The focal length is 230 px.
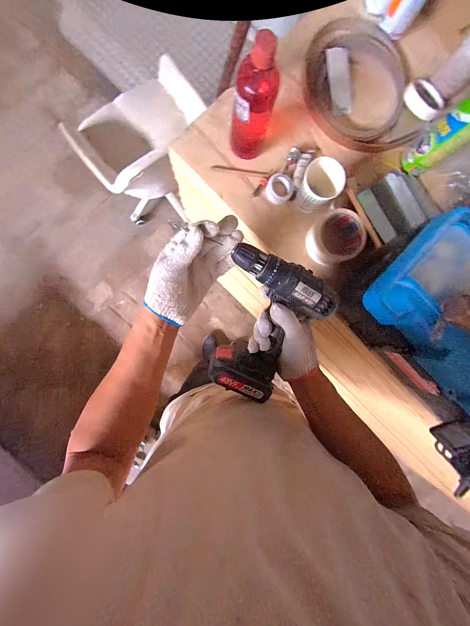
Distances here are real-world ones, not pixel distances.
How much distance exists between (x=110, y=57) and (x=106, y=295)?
1491 mm

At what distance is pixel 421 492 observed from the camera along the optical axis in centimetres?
157.7

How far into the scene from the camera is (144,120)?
1039 mm

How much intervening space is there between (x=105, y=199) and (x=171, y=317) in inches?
61.10

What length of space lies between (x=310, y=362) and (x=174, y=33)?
223.7cm

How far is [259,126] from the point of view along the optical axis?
15.63 inches

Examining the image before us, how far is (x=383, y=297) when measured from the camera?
337mm

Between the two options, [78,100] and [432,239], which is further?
[78,100]

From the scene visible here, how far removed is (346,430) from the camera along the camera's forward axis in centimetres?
36.2

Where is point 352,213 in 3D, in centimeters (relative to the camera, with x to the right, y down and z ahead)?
(22.5, -19.1, 43.9)

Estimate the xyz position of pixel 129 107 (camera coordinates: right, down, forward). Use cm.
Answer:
(-46.6, -90.6, 101.5)

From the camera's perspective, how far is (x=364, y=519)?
21.4cm

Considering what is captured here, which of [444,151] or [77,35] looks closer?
[444,151]

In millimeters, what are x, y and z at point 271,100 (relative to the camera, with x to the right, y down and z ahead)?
(58, -337, 365)

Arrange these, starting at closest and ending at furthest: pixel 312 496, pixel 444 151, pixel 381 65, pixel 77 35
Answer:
1. pixel 312 496
2. pixel 444 151
3. pixel 381 65
4. pixel 77 35

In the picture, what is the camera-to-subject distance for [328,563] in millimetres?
171

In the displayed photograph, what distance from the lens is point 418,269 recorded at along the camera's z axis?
0.32 meters

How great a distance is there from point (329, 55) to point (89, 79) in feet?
5.86

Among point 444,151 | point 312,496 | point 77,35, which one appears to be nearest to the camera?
point 312,496

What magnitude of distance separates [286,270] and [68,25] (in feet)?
7.51

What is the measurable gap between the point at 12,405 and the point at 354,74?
2124 millimetres

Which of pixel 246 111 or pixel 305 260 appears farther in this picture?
pixel 305 260

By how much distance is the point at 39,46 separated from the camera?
143.6 cm
